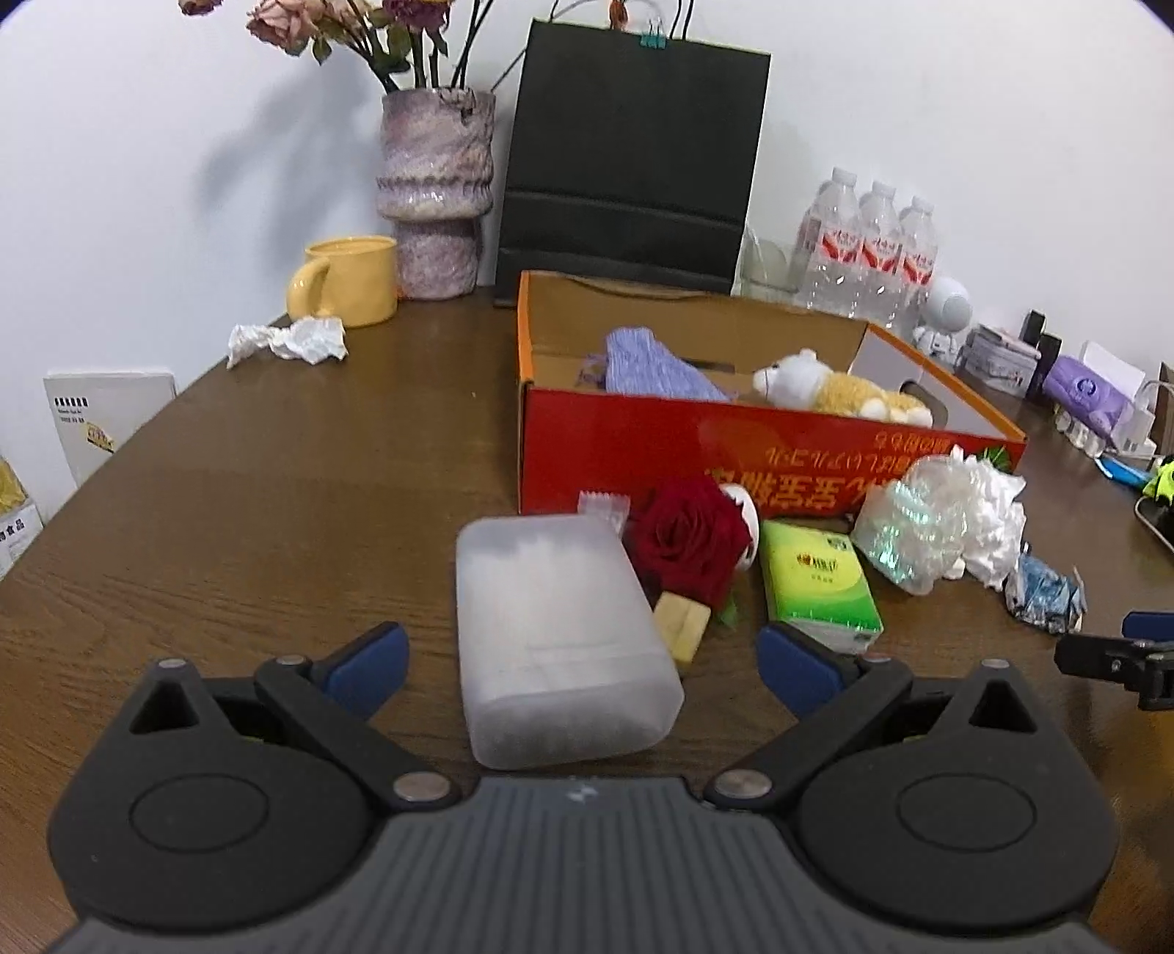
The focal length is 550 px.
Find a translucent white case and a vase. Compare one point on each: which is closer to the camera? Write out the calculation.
Translucent white case: pixel (557, 630), depth ≈ 16.2 cm
Vase: pixel (434, 197), depth ≈ 49.2 cm
Comparison: 16.2 < 49.2
Closer: translucent white case
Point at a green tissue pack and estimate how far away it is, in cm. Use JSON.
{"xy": [819, 583], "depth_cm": 22.1}
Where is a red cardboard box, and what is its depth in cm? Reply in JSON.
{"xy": [734, 448], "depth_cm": 25.4}
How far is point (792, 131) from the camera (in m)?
0.544
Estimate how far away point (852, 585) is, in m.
0.222
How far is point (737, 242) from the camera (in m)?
0.523
